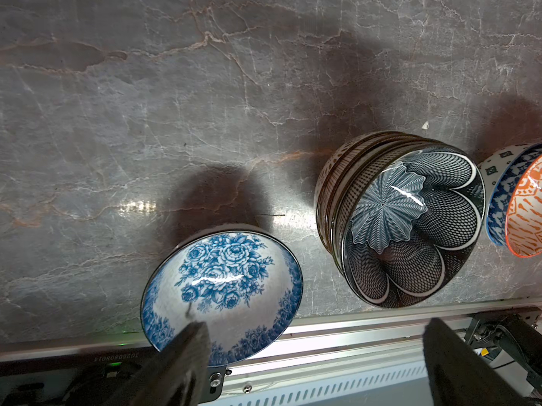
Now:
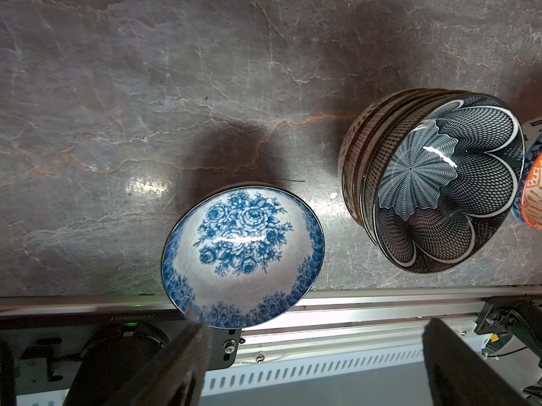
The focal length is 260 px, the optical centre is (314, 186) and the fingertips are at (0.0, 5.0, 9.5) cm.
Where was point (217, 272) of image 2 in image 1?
[200, 308]
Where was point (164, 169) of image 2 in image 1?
[145, 212]
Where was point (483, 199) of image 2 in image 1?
[451, 233]
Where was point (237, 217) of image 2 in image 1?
[218, 254]
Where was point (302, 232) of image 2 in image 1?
[283, 266]
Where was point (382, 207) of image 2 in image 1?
[356, 243]
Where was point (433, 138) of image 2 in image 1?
[402, 176]
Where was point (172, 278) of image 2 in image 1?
[152, 322]
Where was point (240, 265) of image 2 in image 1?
[222, 300]
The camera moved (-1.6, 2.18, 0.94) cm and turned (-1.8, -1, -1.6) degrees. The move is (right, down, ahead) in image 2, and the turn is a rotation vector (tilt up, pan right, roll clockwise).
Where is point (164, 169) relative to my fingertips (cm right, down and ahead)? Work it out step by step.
In image 1: (145, 212)
Lens distortion: small, but non-square pixels can throw off triangulation
Depth ≈ 20.1 cm
Right of the camera = (x − centre x) × depth / focal length = (164 − 314) × 20.1 / 260 = -11.6 cm
Down from the camera = (y − centre y) × depth / focal length = (169 − 186) × 20.1 / 260 = -1.3 cm
Offset = (right, down, depth) − fingertips = (-11.6, -1.3, 20.1) − (0.0, 5.0, 9.5) = (-11.6, -6.3, 10.6) cm
Is that point where the fingertips would close? no
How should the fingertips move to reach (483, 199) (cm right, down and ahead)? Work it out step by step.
In image 1: (451, 233)
Lens distortion: small, but non-square pixels can throw off triangulation
Depth ≈ 19.5 cm
Right of the camera = (x − centre x) × depth / focal length = (483 − 314) × 19.5 / 260 = 12.7 cm
Down from the camera = (y − centre y) × depth / focal length = (199 − 186) × 19.5 / 260 = 1.0 cm
Offset = (right, down, depth) − fingertips = (12.7, 1.0, 19.5) − (0.0, 5.0, 9.5) = (12.7, -4.0, 10.0) cm
Is that point where the fingertips would close? no
